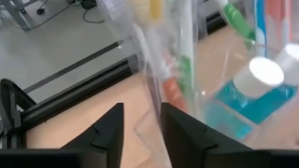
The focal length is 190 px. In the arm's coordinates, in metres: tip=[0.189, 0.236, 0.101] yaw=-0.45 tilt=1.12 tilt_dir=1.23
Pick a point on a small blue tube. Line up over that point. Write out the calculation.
Small blue tube: at (254, 88)
Where the gripper would land: (158, 167)
Error right in the picture ≈ 0.074 m
Error up in the picture ≈ 0.017 m
Picture right, in the arm's axes = (cos(yaw), sin(yaw)) = (cos(-0.45), sin(-0.45)) = (0.900, -0.435)
Picture up, in the arm's axes = (-sin(yaw), cos(yaw)) = (0.435, 0.900)
Move = error right × picture right + error up × picture up = 0.074 × (0.900, -0.435) + 0.017 × (0.435, 0.900) = (0.074, -0.017) m
New position = tip + move = (0.189, 0.236) + (0.074, -0.017) = (0.263, 0.219) m
Distance to move = √(0.074² + (-0.017)²) = 0.076 m
Already lined up (within 0.02 m)? 0.076 ≥ 0.02, so no
